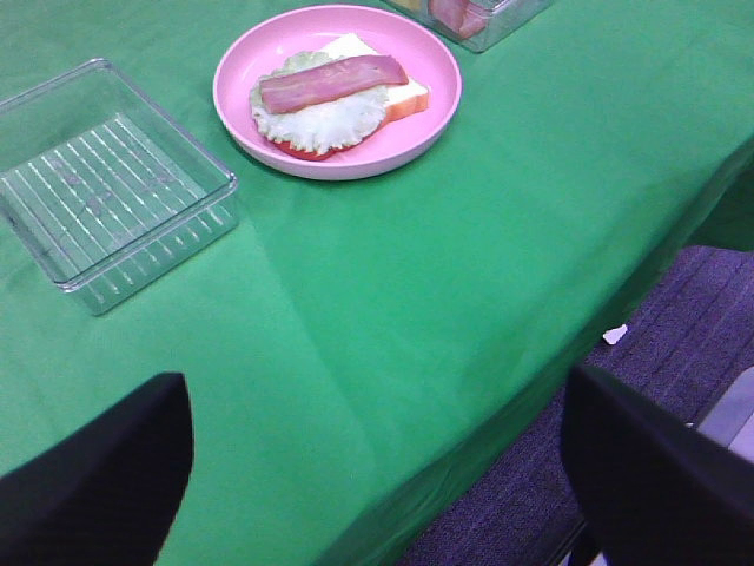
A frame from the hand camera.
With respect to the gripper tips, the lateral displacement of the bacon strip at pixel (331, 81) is 1.2 inches to the left.
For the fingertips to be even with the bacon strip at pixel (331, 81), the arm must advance 16.2 inches.
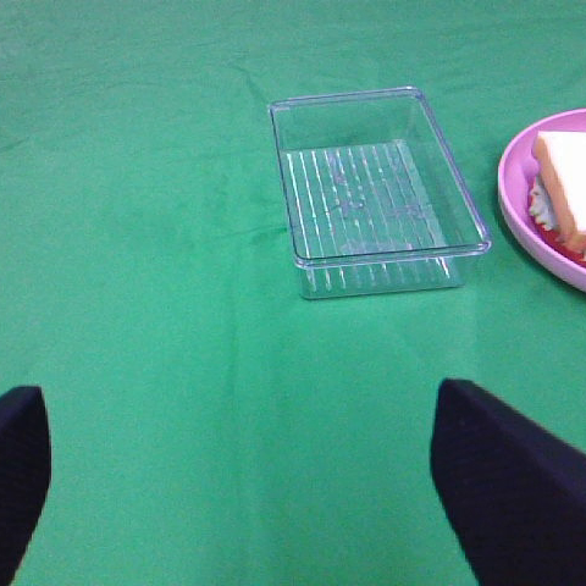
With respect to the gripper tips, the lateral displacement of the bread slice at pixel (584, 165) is 10.2 inches to the right.
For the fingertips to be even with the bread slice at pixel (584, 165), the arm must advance 13.4 inches.
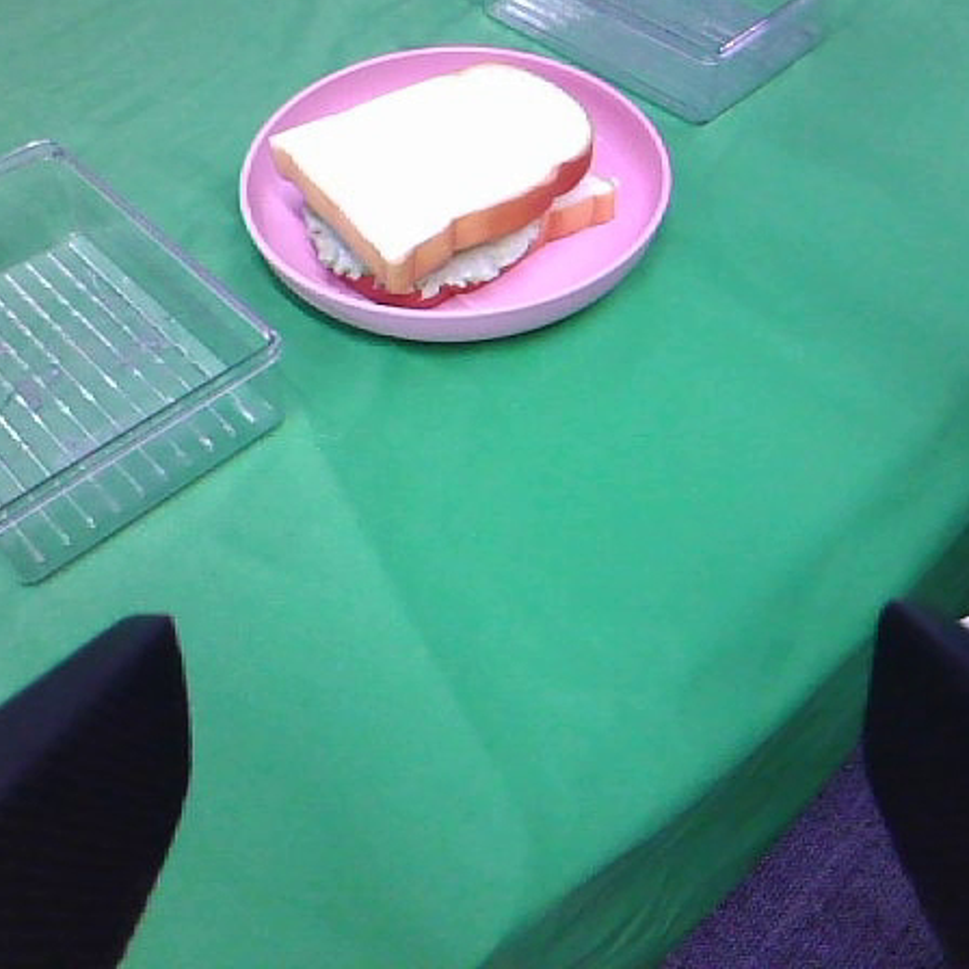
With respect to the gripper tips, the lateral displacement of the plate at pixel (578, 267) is 1.3 inches to the right.
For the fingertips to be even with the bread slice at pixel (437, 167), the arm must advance 15.8 inches.
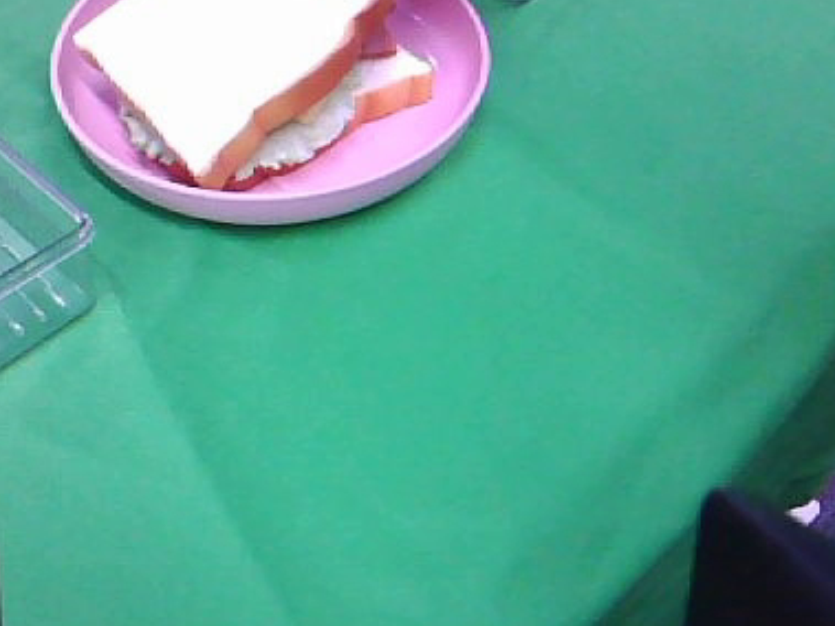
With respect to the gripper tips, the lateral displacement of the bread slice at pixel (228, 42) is 1.7 inches to the left.
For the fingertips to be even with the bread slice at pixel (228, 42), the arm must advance 15.3 inches.
